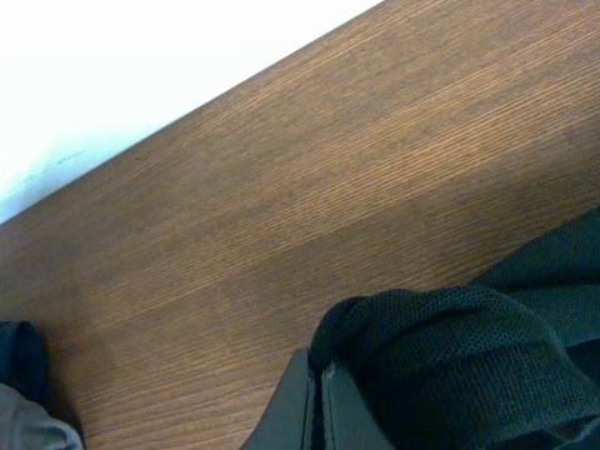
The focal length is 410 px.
The range from the camera to point <148, 129> is 0.36 m.
Point <300, 50> is at a depth of 0.31 m.
In this image, the depth of point <155, 319> is roughly 0.32 m.
The depth of point <195, 48> is 0.29 m.
